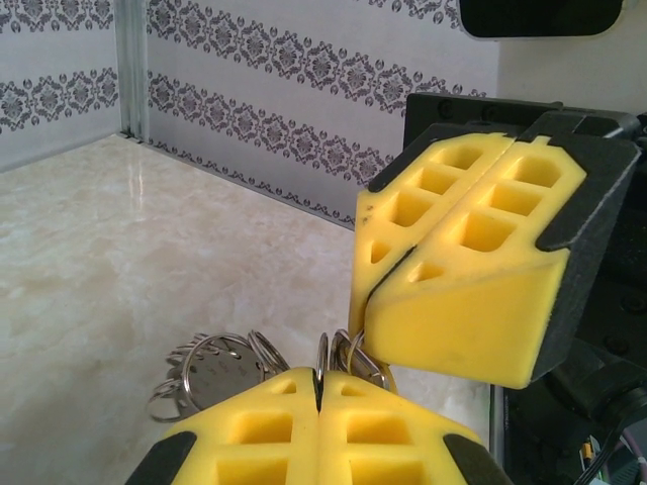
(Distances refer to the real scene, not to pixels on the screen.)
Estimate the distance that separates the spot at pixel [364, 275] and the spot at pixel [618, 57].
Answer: 92mm
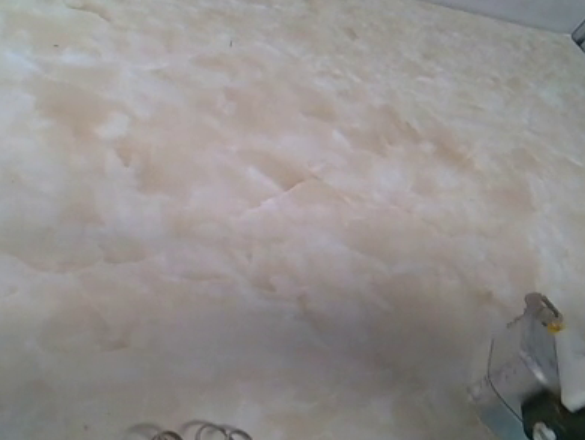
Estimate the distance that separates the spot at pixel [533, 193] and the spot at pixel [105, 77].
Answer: 332mm
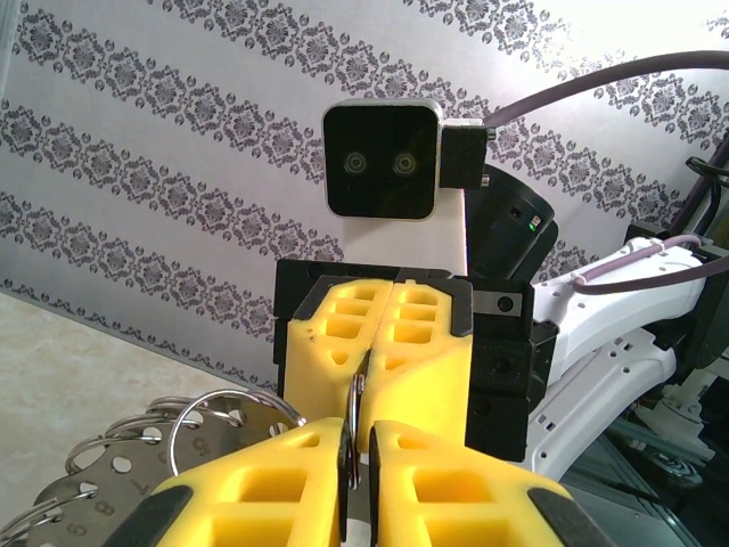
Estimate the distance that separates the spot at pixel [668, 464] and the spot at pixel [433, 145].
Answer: 1654mm
